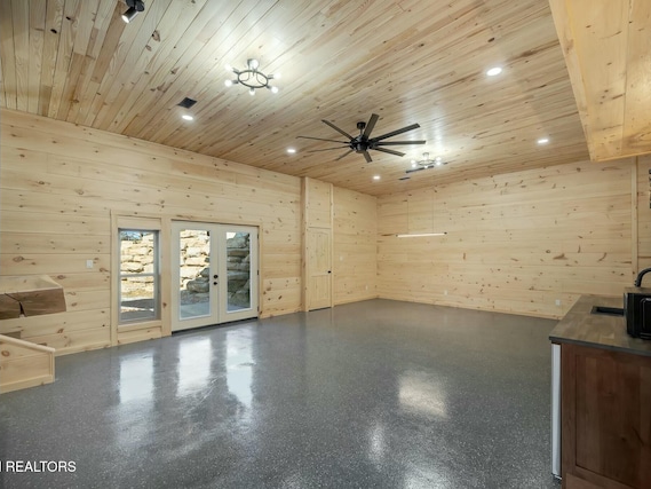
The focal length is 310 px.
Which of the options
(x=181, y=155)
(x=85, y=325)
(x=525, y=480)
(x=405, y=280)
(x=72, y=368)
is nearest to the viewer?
(x=525, y=480)

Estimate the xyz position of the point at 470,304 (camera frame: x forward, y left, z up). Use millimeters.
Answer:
(7417, -3535, -1443)

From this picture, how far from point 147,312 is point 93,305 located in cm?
81

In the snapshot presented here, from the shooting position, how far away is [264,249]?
673 cm

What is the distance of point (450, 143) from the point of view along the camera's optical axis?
5.07 metres

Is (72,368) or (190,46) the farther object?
(72,368)

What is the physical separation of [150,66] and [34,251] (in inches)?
118

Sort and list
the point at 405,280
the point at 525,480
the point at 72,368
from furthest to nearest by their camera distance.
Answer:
1. the point at 405,280
2. the point at 72,368
3. the point at 525,480

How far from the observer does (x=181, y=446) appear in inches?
90.5

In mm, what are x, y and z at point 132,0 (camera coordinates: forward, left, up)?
(2097, 1258, 1592)

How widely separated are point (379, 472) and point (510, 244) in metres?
6.35

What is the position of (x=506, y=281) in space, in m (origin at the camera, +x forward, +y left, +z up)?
(6.86, -4.09, -0.83)

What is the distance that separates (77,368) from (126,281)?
1.54 metres

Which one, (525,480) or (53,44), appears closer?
(525,480)

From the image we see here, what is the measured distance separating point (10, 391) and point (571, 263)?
28.2 ft

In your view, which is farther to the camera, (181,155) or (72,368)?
(181,155)

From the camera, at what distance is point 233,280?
6317mm

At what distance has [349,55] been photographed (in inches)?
113

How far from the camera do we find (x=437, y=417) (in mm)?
2564

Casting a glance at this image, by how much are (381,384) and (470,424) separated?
3.21ft

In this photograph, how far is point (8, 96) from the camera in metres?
3.78

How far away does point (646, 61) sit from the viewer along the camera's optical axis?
199 centimetres

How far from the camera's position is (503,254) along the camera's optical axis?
691 cm
